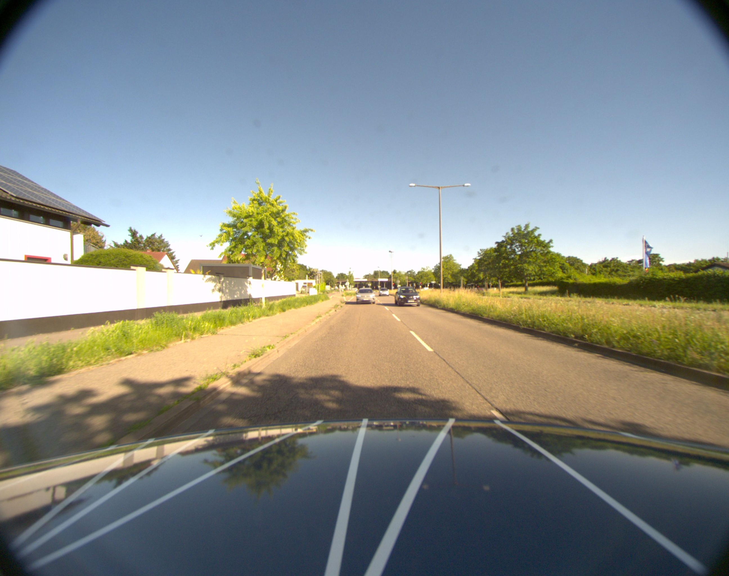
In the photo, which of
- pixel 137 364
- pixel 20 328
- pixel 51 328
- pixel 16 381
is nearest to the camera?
pixel 16 381

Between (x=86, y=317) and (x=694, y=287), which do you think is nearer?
(x=86, y=317)

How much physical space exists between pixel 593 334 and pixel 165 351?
419 inches

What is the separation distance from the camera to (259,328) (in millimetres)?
9898

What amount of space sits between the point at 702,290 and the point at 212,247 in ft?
121

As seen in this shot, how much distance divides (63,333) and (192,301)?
5.51 metres

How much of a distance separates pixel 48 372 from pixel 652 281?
39.8 metres

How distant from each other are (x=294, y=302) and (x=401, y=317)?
7.76 meters

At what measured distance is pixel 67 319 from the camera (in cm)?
750

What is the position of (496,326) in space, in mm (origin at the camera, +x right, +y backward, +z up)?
(5375, -10564, -1448)

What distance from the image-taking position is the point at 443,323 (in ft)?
38.5

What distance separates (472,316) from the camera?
1329cm

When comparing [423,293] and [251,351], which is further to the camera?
[423,293]

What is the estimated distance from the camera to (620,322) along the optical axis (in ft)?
24.2

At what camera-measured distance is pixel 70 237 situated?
41.3 feet

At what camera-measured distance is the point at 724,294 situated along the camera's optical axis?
20.2m

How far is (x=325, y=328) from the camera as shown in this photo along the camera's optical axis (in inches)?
429

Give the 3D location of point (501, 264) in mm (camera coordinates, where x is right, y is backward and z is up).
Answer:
(23735, -44826, 4673)

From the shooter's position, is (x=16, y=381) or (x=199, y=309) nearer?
(x=16, y=381)

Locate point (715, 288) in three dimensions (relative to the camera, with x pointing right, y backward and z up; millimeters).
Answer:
(27952, -20487, 150)

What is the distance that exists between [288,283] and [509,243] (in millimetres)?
37680

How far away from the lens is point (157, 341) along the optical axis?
245 inches

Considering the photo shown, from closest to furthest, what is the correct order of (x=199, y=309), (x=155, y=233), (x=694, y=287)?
(x=199, y=309) < (x=694, y=287) < (x=155, y=233)
